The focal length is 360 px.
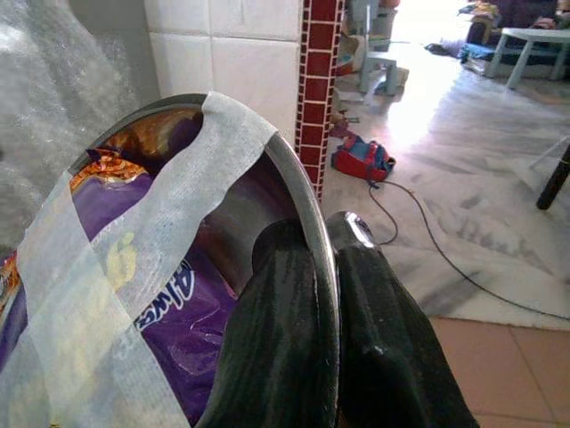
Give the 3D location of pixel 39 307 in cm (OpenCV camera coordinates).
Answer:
(-8.1, 3.2, 11.6)

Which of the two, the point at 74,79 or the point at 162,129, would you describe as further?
the point at 74,79

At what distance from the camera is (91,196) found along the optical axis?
133 millimetres

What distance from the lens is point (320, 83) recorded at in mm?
736

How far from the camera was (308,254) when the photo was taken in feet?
0.242

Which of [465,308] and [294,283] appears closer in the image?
[294,283]

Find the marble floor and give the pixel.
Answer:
(472,160)

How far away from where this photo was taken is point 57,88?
0.329 m

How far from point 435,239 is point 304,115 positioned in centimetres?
76.6

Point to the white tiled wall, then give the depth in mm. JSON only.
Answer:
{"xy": [227, 53], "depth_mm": 733}

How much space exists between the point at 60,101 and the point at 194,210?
0.310m

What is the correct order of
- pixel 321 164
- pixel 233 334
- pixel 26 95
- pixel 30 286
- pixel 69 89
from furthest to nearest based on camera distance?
pixel 321 164 → pixel 69 89 → pixel 26 95 → pixel 30 286 → pixel 233 334

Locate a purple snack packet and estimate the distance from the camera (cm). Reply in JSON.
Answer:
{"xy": [152, 304], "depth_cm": 9.8}

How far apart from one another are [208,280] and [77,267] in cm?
4.4

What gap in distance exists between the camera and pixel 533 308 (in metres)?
1.022

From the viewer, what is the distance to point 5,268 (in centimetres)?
14.8

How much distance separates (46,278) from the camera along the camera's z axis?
0.121m

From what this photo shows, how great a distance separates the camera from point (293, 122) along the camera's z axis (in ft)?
2.607

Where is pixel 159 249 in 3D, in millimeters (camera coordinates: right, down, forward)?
(-36, 12, 103)

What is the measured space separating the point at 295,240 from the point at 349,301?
0.064 ft
